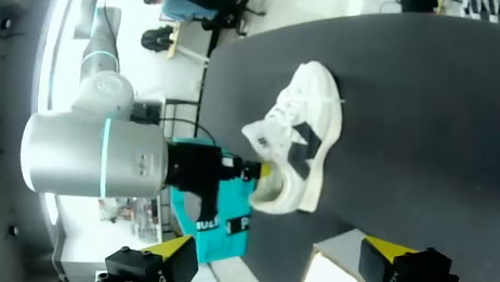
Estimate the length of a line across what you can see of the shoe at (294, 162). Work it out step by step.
Actual size: about 22.5 cm
Edge pixels: (288, 85), (299, 209)
Size in the image = sqrt((299 - 288)^2 + (209 - 85)^2) = 124 px
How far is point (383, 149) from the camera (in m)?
0.324
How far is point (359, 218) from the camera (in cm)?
35.4
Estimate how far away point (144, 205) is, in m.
2.924
